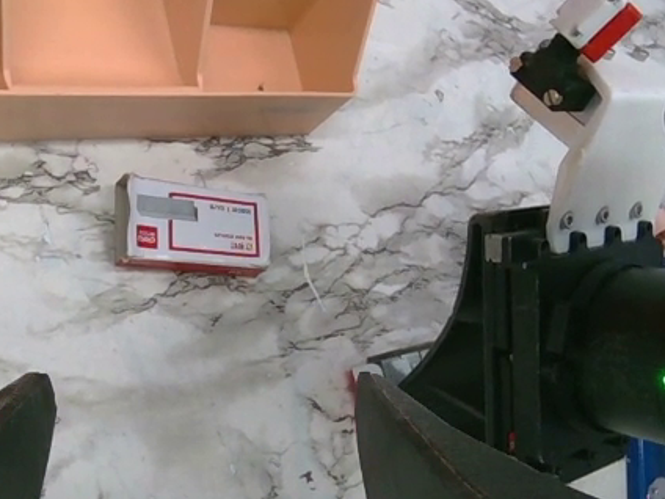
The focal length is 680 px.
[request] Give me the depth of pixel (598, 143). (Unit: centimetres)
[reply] approximately 23.6 cm
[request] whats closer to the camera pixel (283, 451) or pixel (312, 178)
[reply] pixel (283, 451)
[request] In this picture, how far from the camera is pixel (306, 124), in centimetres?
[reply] approximately 35.4 cm
